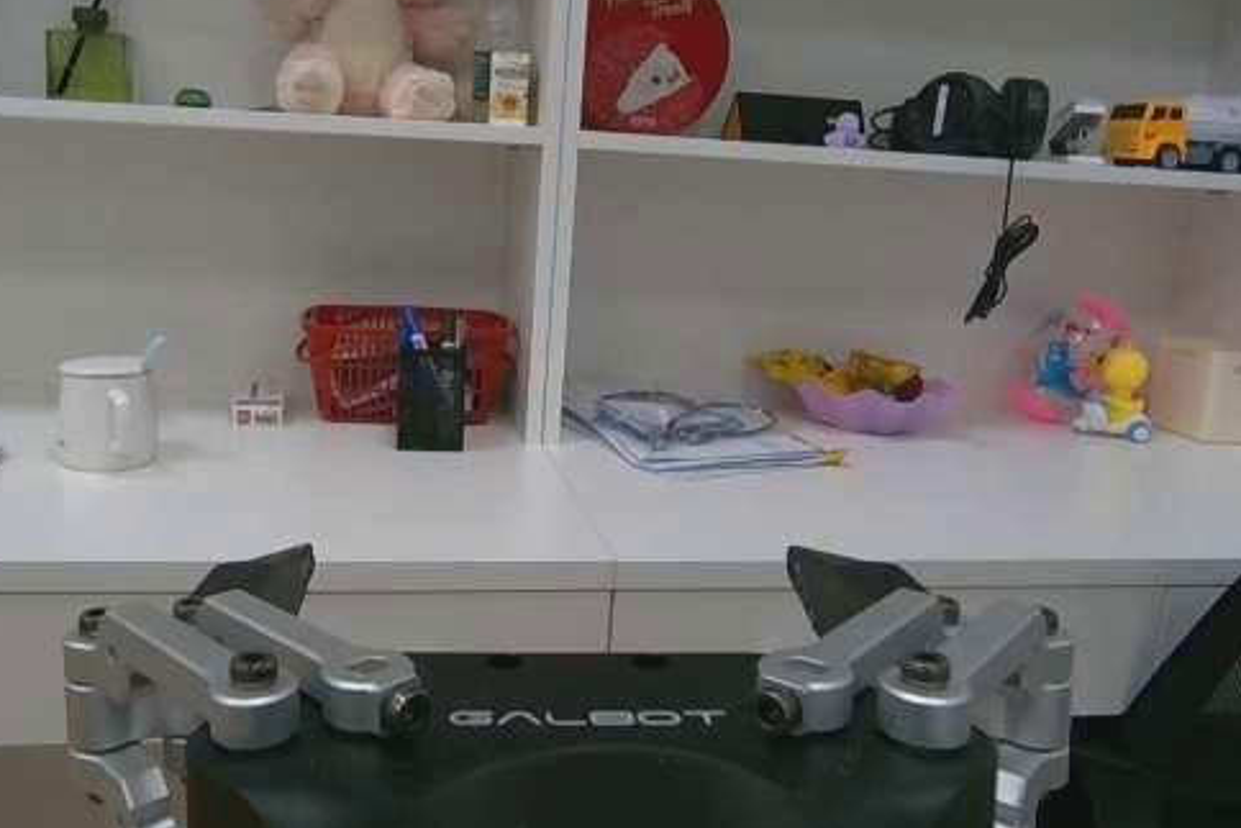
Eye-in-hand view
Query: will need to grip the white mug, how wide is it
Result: 87 mm.
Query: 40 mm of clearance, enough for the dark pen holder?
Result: No.
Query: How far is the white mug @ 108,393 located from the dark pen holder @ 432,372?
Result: 319 mm.
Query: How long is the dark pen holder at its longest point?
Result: 108 mm.
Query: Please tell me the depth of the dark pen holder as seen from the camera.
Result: 1057 mm.
